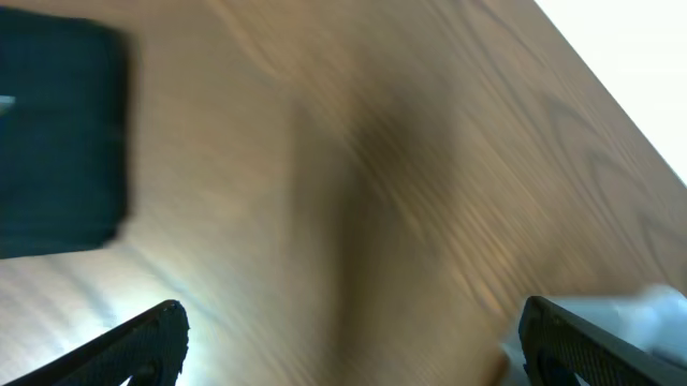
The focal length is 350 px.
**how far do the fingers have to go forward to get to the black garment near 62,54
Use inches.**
Looks like 8 inches.

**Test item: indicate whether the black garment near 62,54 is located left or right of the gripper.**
That's left.

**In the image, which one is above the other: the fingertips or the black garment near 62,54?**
The black garment near 62,54 appears above the fingertips in the image.

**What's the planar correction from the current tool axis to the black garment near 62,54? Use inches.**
Move the gripper 8 inches left and 2 inches up.

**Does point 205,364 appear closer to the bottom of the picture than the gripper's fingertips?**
Yes.

